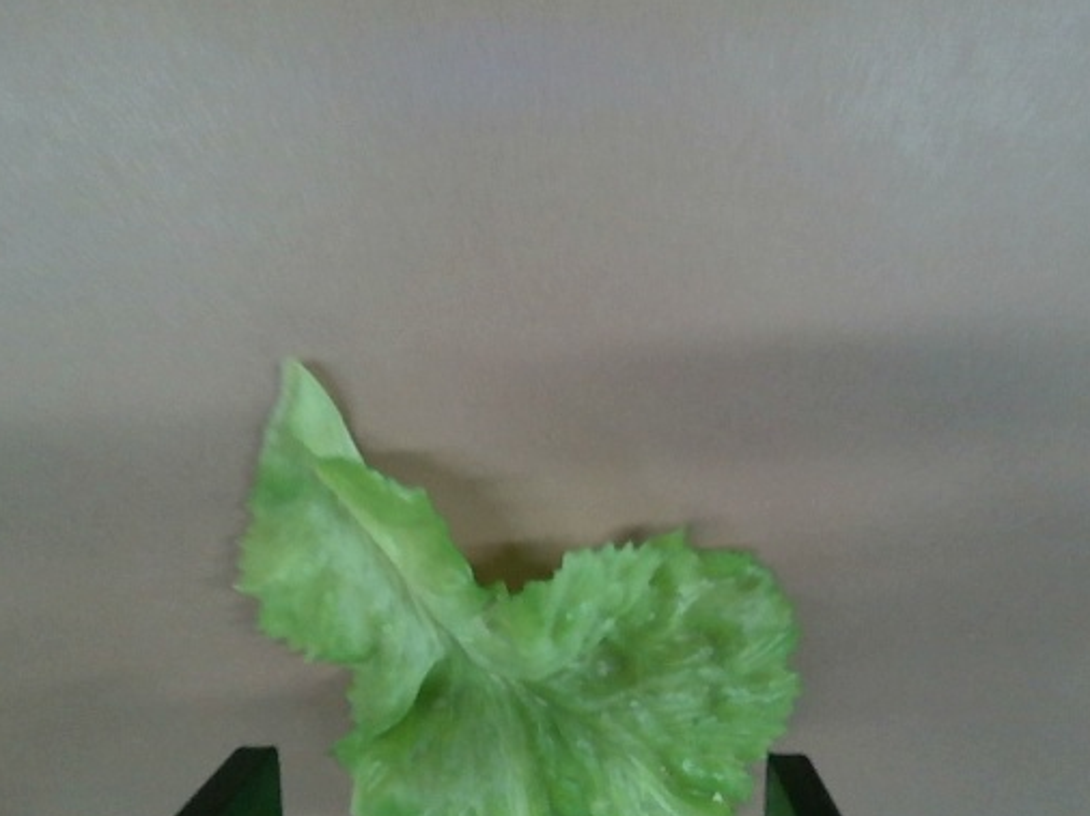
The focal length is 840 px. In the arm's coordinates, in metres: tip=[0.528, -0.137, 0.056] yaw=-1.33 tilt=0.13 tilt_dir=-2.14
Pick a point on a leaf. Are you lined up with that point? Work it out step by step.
Leaf: at (563, 733)
Spot straight below the gripper: (522, 667)
Error right in the picture: about 0.010 m
Error up in the picture: about -0.022 m
Picture right, in the arm's axes = (cos(yaw), sin(yaw)) = (cos(-1.33), sin(-1.33)) = (0.238, -0.971)
Picture up, in the arm's axes = (-sin(yaw), cos(yaw)) = (0.971, 0.238)
Move = error right * picture right + error up * picture up = 0.010 * (0.238, -0.971) + (-0.022) * (0.971, 0.238) = (-0.019, -0.015) m
Target = tip + move = (0.528, -0.137) + (-0.019, -0.015) = (0.509, -0.152) m
Distance to move = sqrt((-0.019)^2 + (-0.015)^2) = 0.024 m
Lined up (within 0.02 m)? 0.024 >= 0.02, so no
